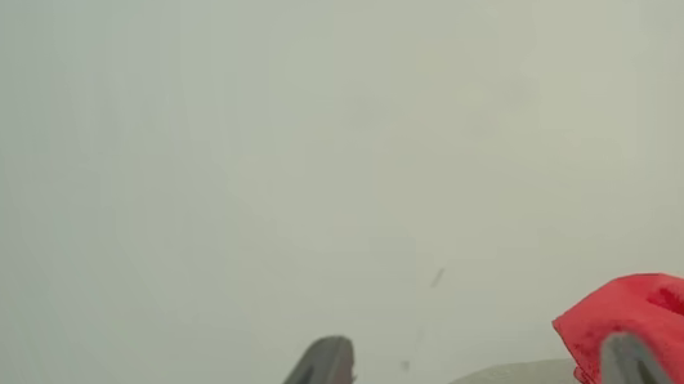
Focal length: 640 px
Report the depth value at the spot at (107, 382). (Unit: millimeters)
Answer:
Around 613 mm
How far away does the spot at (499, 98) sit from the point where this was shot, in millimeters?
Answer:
Around 533 mm
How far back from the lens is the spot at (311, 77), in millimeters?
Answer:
Around 544 mm
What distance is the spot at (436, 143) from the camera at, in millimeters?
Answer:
Around 546 mm
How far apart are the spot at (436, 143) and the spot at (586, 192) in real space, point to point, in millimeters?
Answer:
Around 141 mm
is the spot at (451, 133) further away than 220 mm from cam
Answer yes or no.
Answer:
Yes
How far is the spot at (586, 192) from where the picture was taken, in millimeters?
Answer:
Around 543 mm
